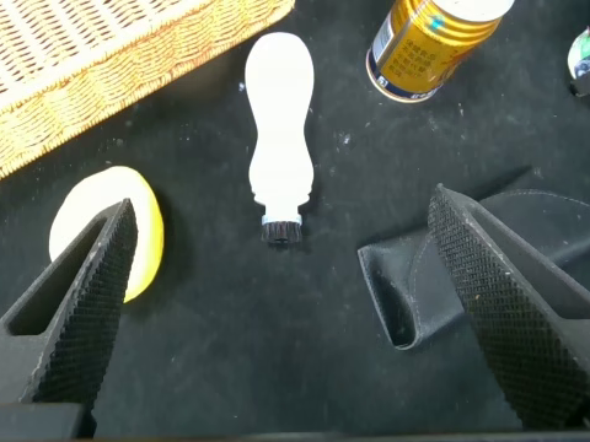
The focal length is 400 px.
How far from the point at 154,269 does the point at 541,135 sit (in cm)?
32.1

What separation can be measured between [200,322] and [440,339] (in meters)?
0.167

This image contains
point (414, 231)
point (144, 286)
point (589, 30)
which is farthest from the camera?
point (589, 30)

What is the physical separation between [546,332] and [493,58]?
342mm

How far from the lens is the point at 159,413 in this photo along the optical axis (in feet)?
0.799

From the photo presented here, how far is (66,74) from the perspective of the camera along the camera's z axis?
0.218 m

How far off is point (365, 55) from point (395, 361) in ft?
0.784

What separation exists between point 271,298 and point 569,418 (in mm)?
211

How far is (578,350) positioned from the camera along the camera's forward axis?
73 mm

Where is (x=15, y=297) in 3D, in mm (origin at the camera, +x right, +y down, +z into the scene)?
(-185, 51, 243)

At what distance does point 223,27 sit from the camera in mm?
288

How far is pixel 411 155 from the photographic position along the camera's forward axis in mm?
320

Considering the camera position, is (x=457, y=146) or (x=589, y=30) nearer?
(x=457, y=146)

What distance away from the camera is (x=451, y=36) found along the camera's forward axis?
256mm

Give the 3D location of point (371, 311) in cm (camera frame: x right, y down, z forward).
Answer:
(5.3, 6.3, 28.5)

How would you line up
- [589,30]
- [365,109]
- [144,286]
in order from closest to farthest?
1. [144,286]
2. [365,109]
3. [589,30]

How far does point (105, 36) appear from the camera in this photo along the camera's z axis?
290 millimetres

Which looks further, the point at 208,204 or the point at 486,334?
the point at 208,204

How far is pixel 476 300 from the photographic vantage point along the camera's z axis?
0.334 ft

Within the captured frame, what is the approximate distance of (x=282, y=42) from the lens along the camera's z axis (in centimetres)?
28.6

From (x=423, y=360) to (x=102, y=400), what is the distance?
8.45 inches

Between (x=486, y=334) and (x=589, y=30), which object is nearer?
(x=486, y=334)

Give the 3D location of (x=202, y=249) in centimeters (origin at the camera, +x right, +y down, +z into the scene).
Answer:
(-6.5, 2.0, 27.3)
